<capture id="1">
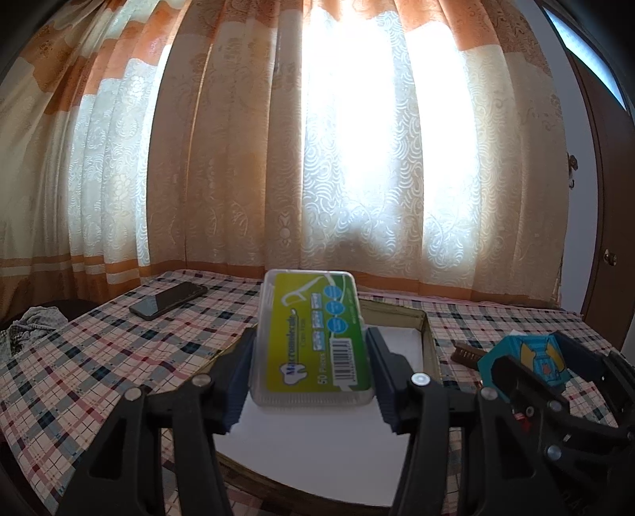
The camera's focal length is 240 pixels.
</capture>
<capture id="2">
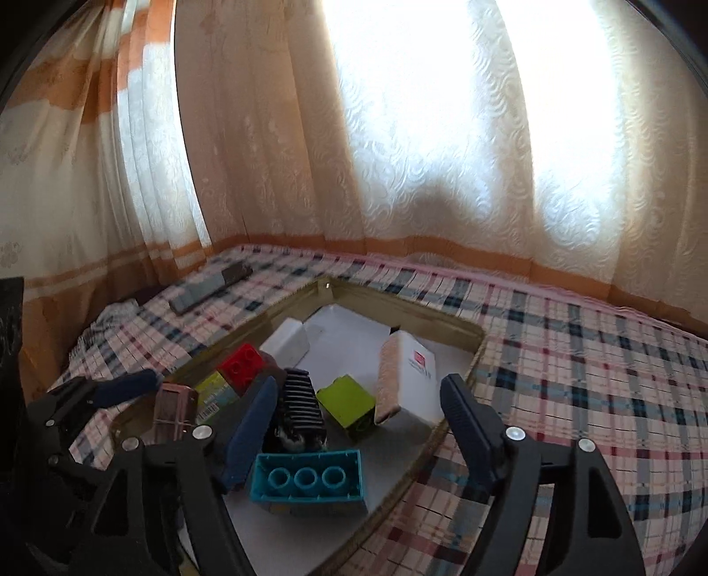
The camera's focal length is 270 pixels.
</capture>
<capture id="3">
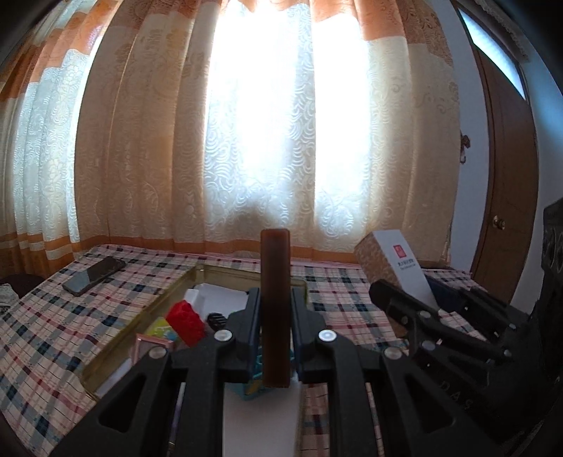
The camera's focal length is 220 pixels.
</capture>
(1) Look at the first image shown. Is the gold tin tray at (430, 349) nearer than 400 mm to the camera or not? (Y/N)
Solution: Y
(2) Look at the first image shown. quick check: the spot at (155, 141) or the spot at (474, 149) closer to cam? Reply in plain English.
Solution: Depth-wise, of the spot at (155, 141) and the spot at (474, 149), the nearer is the spot at (474, 149).
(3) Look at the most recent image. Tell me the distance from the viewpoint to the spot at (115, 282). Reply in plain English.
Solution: In camera coordinates, the spot at (115, 282) has a depth of 335 mm.
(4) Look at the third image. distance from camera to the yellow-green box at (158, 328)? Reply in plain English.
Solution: The yellow-green box at (158, 328) appears at a camera distance of 216 mm.
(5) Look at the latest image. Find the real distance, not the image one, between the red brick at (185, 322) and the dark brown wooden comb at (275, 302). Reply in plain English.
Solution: distance from the red brick at (185, 322) to the dark brown wooden comb at (275, 302) is roughly 150 mm
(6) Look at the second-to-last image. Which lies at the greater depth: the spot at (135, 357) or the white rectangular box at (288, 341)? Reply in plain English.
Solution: Comparing the spot at (135, 357) with the white rectangular box at (288, 341), the object at greater depth is the spot at (135, 357).
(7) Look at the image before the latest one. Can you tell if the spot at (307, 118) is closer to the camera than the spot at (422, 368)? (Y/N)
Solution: N
